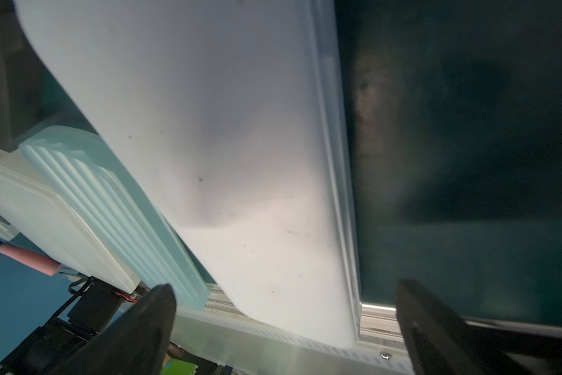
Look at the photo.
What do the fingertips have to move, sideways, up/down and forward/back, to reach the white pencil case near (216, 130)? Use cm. Left 2.0 centimetres, up 6.5 centimetres, forward 0.6 centimetres.
